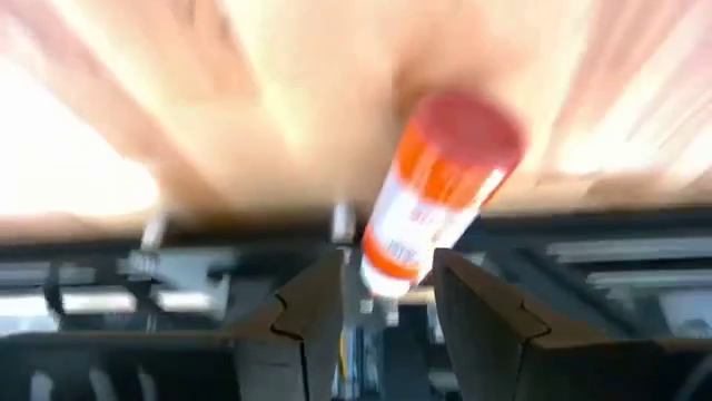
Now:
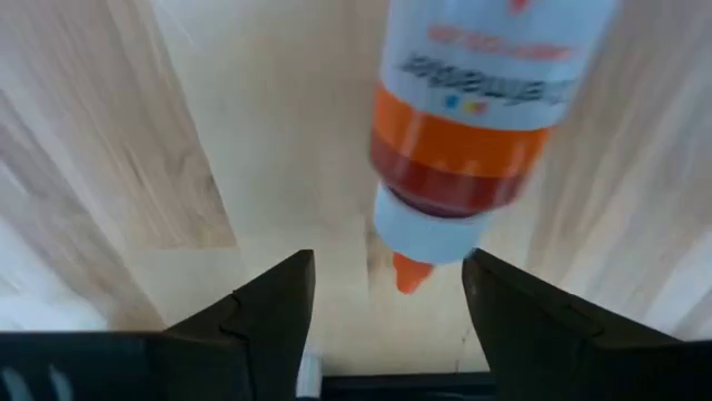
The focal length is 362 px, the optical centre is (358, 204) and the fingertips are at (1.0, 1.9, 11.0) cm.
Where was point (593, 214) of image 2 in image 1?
[653, 40]
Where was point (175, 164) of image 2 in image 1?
[184, 9]
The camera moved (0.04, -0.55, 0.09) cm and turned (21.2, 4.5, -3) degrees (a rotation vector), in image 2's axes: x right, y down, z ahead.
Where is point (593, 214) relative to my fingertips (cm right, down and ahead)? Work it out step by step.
Match in image 1: (653, 40)
Lens distortion: small, but there's too little parallax to triangulate reliably
Depth by eye ~ 11.7 cm
Right of the camera = (x - centre x) * depth / focal length = (593 - 358) * 11.7 / 362 = 7.6 cm
Down from the camera = (y - centre y) * depth / focal length = (214 - 204) * 11.7 / 362 = 0.3 cm
Offset = (right, down, depth) - fingertips = (7.6, 0.3, 11.7) - (1.0, 1.9, 11.0) = (6.6, -1.6, 0.7) cm
Between the fingers? no
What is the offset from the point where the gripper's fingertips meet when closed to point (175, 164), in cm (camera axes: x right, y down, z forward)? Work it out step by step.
Match in image 1: (184, 9)
Lens distortion: small, but there's too little parallax to triangulate reliably
Depth by eye ~ 10.3 cm
Right of the camera = (x - centre x) * depth / focal length = (175 - 358) * 10.3 / 362 = -5.2 cm
Down from the camera = (y - centre y) * depth / focal length = (164 - 204) * 10.3 / 362 = -1.1 cm
Offset = (right, down, depth) - fingertips = (-5.2, -1.1, 10.3) - (1.0, 1.9, 11.0) = (-6.2, -3.0, -0.7) cm
Between the fingers? no
